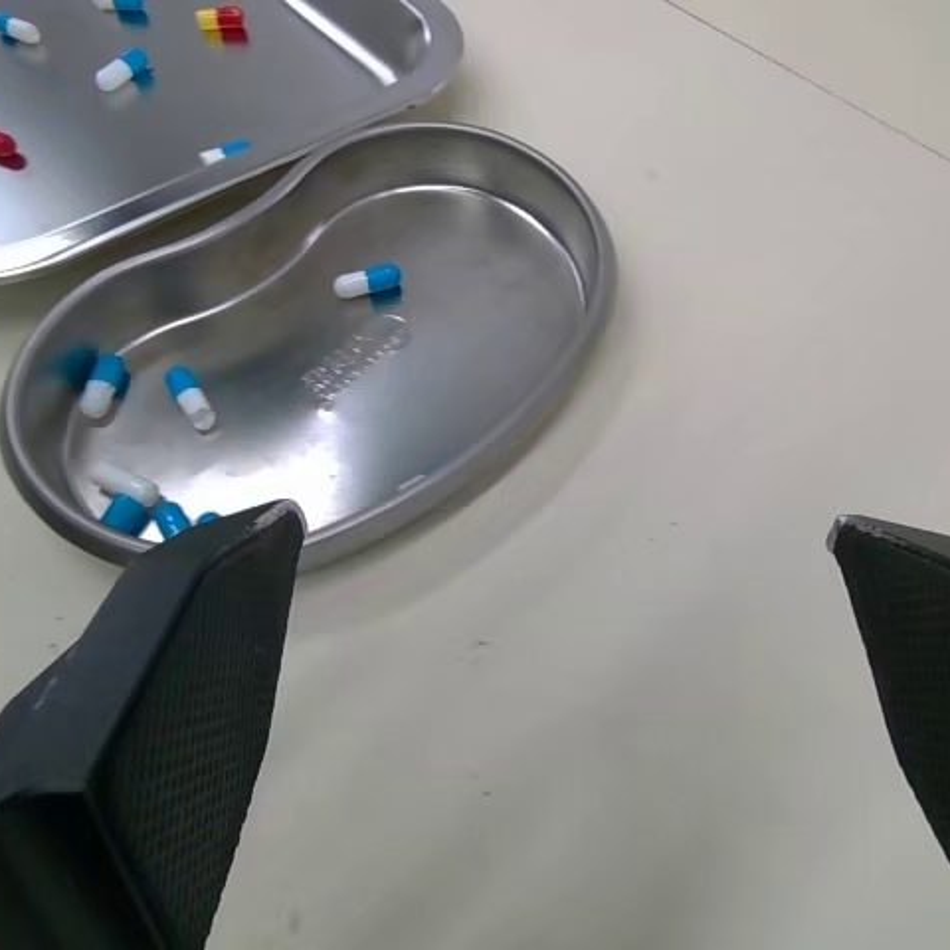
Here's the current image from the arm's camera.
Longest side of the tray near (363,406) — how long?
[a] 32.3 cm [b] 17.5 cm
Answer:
b
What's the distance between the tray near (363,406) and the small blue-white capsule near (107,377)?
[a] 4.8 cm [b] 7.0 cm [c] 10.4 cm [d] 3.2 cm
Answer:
b
